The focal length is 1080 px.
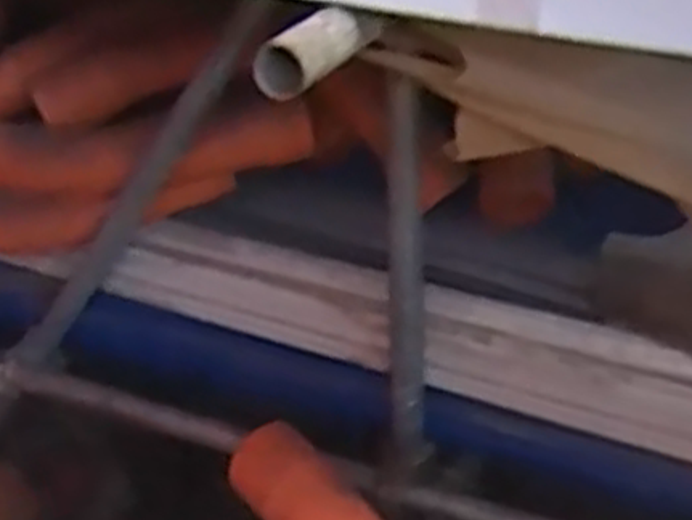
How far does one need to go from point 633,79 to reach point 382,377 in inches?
27.69

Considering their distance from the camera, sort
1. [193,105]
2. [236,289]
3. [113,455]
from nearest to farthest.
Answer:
[193,105], [236,289], [113,455]

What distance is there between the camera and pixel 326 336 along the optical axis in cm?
158.3

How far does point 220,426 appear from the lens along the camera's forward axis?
1.721m

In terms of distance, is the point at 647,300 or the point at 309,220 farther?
the point at 309,220

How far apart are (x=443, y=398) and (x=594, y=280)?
0.274 m

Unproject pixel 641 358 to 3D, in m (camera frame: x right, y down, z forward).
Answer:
(0.403, 0.134, 1.490)

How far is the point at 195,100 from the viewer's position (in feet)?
4.674

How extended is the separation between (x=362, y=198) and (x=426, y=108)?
1.406 ft

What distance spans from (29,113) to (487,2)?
0.933 m

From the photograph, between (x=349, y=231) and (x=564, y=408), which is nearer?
(x=564, y=408)

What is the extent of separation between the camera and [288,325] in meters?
1.599

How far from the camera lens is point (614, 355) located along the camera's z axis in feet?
4.937

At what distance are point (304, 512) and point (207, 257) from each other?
417 millimetres

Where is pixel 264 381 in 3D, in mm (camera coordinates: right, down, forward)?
(-125, 184, 1663)

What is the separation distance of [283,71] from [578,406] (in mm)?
807

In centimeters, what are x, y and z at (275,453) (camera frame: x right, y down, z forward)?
(-9.4, 25.6, 145.2)

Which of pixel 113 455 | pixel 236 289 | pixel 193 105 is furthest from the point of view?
pixel 113 455

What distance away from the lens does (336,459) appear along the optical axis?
161.6 centimetres

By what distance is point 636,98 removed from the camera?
3.335ft

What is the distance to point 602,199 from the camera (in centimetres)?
144.3

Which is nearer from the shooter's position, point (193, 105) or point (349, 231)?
point (193, 105)

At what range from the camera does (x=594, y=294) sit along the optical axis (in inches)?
58.17
